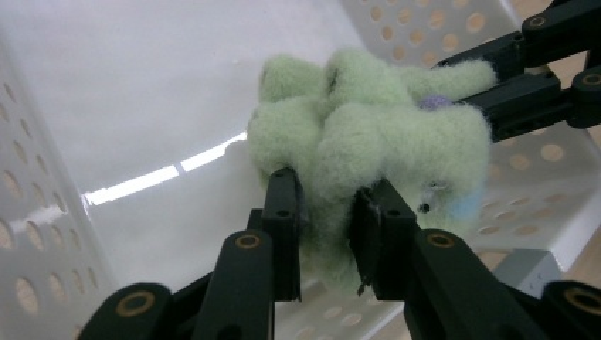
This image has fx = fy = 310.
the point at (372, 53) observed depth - 22.0 centimeters
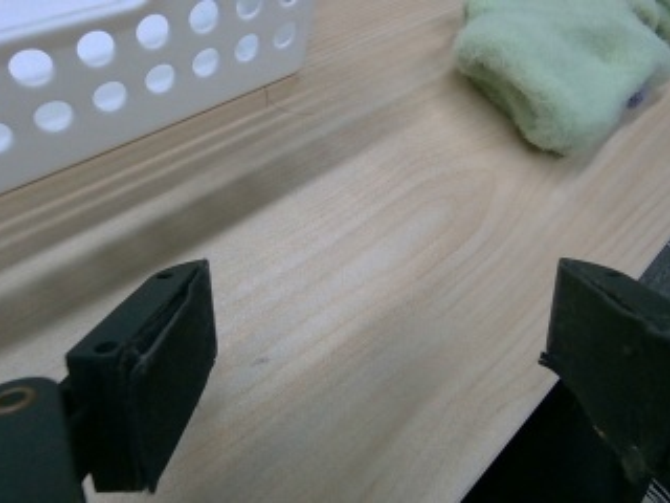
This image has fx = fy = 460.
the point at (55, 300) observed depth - 11.7 centimeters
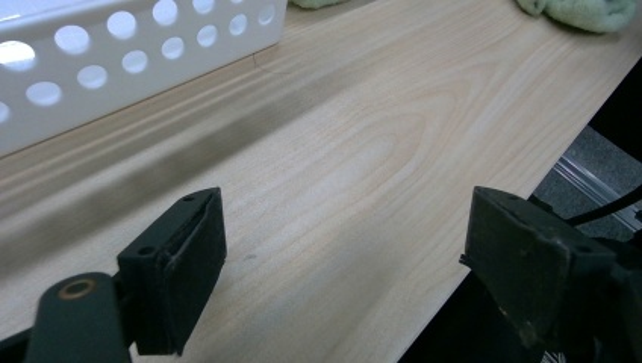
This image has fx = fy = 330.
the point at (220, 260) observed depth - 10.5 centimeters
